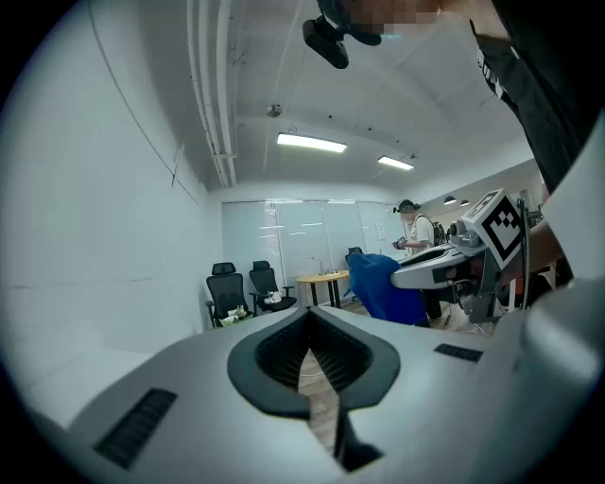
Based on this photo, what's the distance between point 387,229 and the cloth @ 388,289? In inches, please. The straight-line distance between point 387,229 and the cloth @ 388,289 is 165.4in.
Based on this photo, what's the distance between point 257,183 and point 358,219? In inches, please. The straight-line distance between point 257,183 and point 358,219 is 97.7in.
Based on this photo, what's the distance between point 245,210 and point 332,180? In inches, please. The straight-line distance between point 245,210 and point 332,180 is 84.0in.
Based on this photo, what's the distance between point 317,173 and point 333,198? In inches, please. The straight-line distance between point 317,173 and point 333,198 is 27.3in.
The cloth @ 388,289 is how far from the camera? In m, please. The camera is separated from the cloth @ 388,289 by 0.183m.
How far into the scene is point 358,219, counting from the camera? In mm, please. The z-distance from the camera to point 358,219 is 3424mm.
